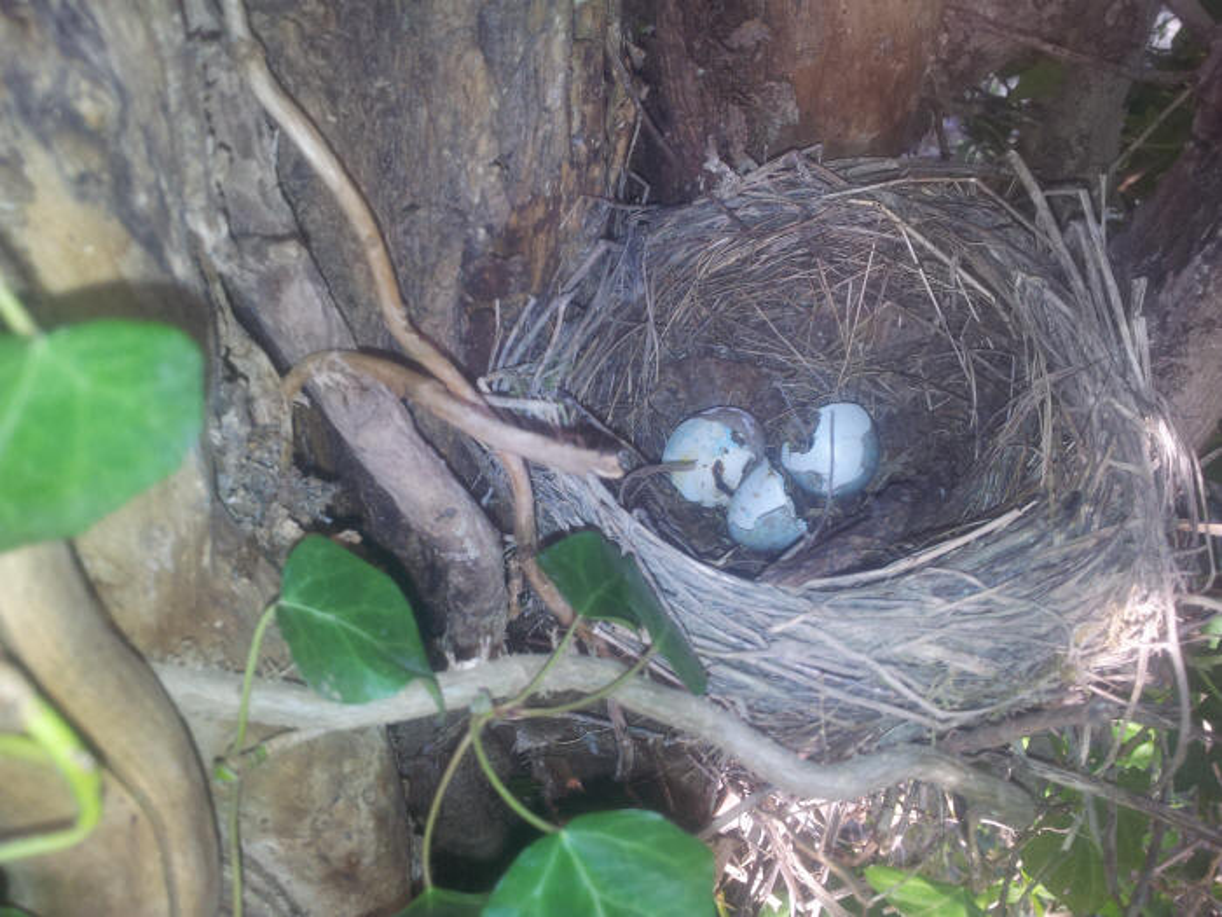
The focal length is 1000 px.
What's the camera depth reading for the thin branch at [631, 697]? roughly 23.5 cm
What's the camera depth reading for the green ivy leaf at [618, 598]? roughly 23.1 cm
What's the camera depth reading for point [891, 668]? roughly 26.3 cm
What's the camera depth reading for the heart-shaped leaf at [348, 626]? roughly 19.5 cm
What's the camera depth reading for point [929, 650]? roughly 26.1 cm
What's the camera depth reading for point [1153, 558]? roughly 26.7 cm
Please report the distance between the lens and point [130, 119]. roughly 16.8 cm
